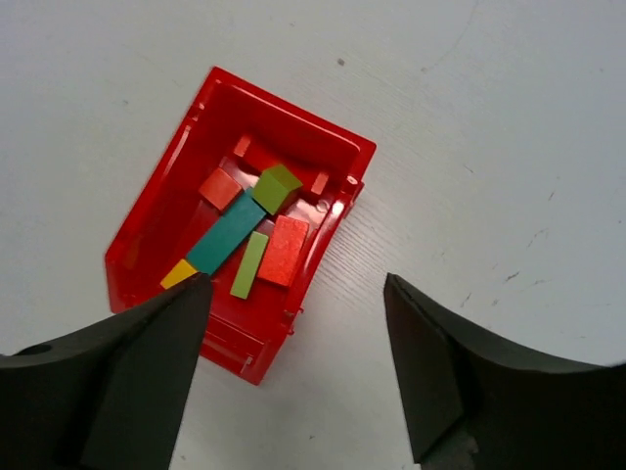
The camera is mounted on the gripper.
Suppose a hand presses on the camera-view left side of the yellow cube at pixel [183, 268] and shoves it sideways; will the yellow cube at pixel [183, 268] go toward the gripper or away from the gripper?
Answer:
toward the gripper
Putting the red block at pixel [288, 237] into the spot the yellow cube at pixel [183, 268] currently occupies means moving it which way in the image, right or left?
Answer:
left
